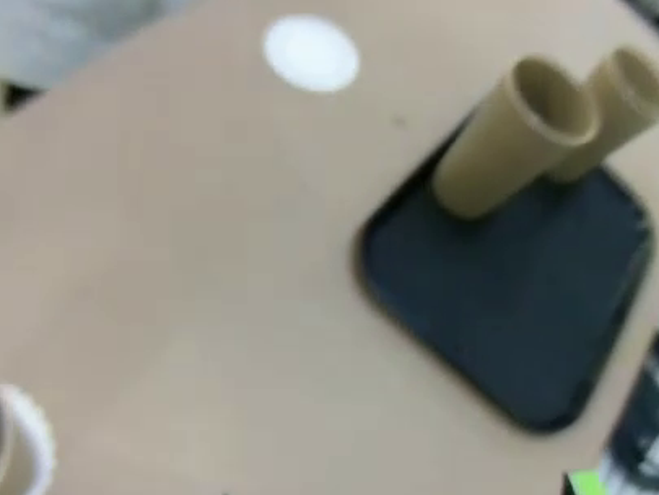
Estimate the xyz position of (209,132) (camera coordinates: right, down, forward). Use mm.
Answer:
(-106, -101, 511)

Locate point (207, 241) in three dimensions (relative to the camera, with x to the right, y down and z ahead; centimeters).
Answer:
(-9.8, -0.5, 47.1)

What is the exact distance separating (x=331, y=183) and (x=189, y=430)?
24.6cm

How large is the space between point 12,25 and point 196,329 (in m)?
0.49

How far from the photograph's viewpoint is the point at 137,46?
527mm

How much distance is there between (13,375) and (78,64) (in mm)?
486

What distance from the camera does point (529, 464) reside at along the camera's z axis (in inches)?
18.70

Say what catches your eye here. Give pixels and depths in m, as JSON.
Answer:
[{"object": "coaster", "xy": [309, 51], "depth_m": 0.585}, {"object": "tray", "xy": [529, 292], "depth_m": 0.547}]

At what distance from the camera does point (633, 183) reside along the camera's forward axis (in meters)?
0.67

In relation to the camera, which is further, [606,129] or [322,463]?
[606,129]

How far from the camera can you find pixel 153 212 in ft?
1.53

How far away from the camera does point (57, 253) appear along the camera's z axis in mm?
428

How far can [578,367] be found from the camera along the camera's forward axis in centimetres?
53.0

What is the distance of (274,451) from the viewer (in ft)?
1.38

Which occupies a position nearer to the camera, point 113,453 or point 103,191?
point 113,453

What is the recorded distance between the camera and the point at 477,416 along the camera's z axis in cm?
48.1

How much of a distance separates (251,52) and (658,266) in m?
0.51

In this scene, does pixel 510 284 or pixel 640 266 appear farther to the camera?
pixel 640 266
